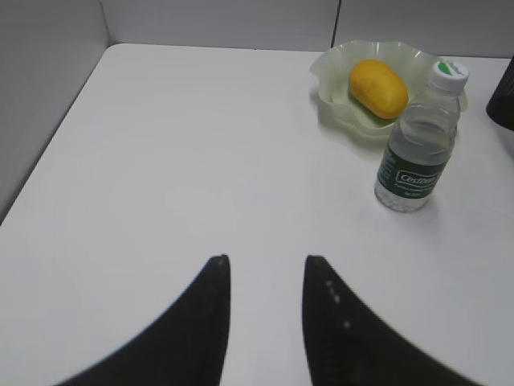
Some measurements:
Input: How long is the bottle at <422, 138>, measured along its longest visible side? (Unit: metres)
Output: About 0.167 metres
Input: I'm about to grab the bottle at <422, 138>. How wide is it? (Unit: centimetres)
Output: About 5.8 centimetres
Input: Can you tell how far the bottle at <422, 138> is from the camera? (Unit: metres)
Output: About 0.380 metres
